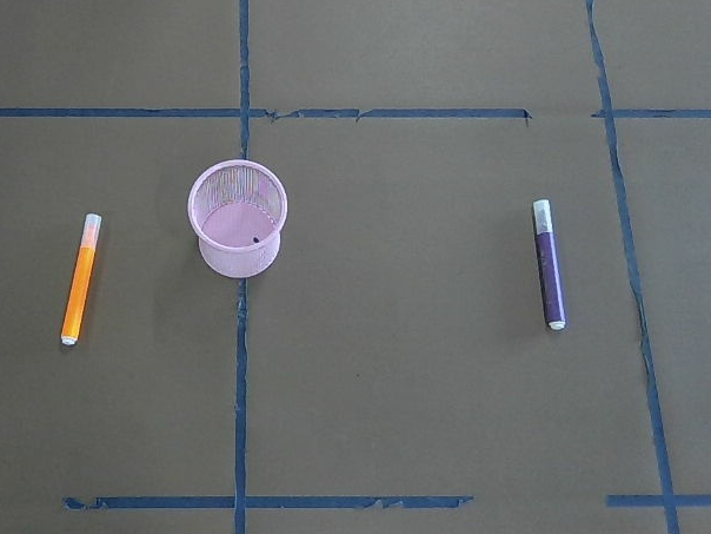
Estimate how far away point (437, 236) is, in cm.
85.3
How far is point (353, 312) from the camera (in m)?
0.821
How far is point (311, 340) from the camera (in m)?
0.808
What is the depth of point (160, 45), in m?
0.931
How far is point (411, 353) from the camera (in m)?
0.806
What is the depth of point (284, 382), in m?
0.795
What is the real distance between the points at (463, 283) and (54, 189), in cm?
43.3
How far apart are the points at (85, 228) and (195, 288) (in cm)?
13.2
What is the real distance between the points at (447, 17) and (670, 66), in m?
0.253
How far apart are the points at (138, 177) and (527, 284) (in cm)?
41.5
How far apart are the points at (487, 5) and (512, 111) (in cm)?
13.6
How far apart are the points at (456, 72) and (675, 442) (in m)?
0.437
